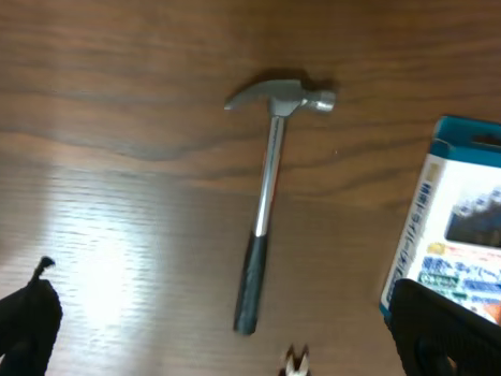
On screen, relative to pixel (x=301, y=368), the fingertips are higher.
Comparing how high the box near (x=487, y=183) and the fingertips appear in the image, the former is higher.
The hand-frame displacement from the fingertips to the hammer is 4 centimetres to the right, 3 centimetres up and 14 centimetres forward.
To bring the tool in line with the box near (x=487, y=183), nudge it right.
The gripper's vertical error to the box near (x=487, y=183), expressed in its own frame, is 2 centimetres down.
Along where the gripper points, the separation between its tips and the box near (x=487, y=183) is 13 centimetres.
